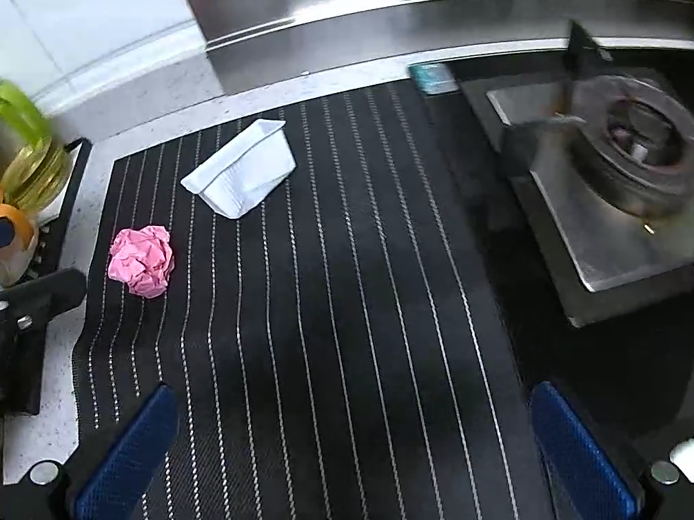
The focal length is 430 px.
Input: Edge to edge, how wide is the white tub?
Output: approx. 2.8 in
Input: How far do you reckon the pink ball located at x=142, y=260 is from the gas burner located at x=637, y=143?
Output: approx. 13.9 in
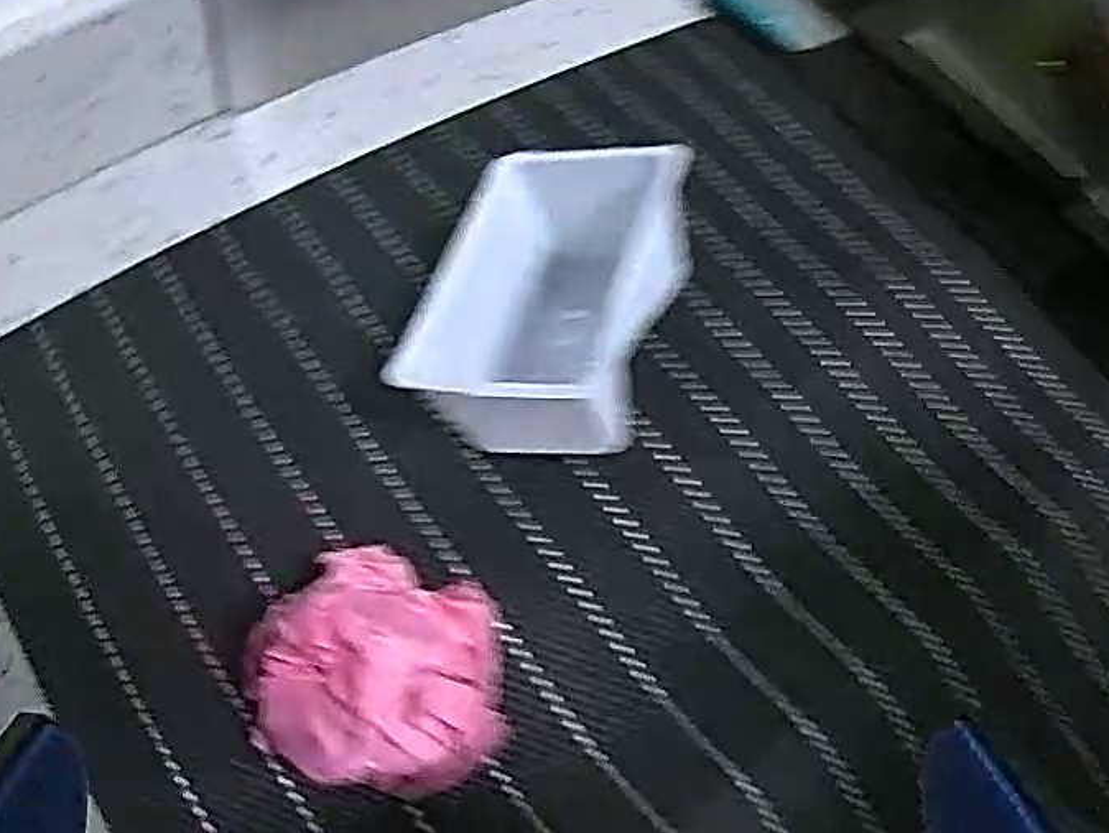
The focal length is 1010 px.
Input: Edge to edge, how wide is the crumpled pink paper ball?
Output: approx. 2.1 in
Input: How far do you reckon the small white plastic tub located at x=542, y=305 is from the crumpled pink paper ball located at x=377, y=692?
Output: approx. 5.1 in
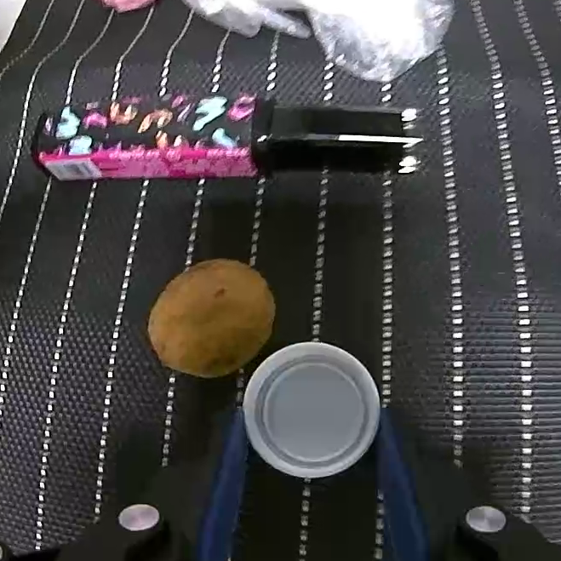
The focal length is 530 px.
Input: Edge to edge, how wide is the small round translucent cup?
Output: approx. 1.3 in
